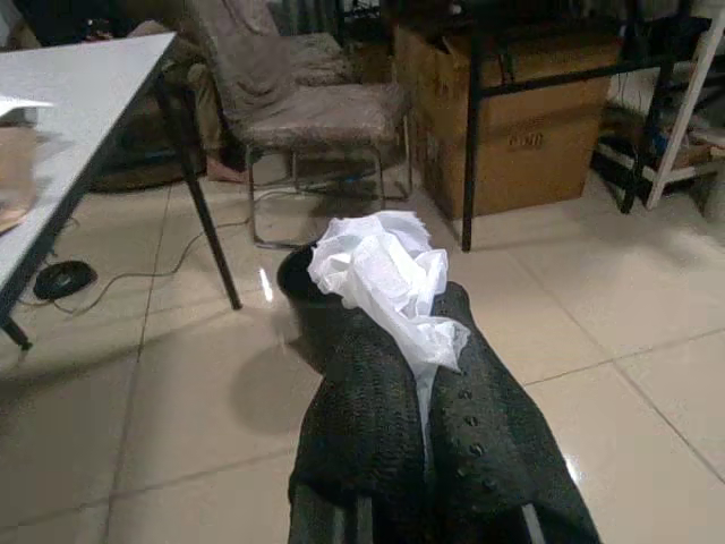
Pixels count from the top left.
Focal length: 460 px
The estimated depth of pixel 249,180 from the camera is 136 cm.
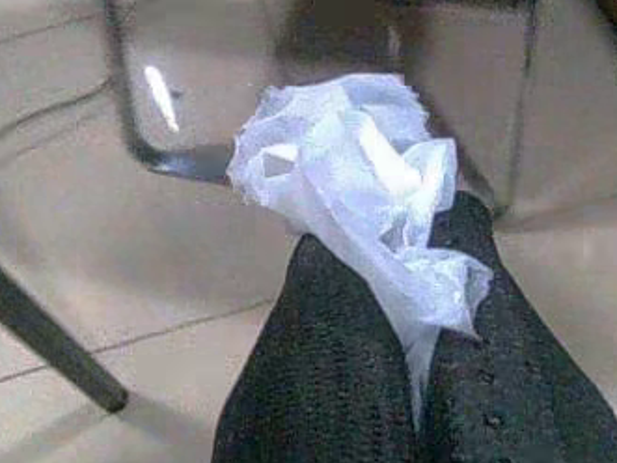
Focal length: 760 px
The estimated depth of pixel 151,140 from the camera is 94 cm.
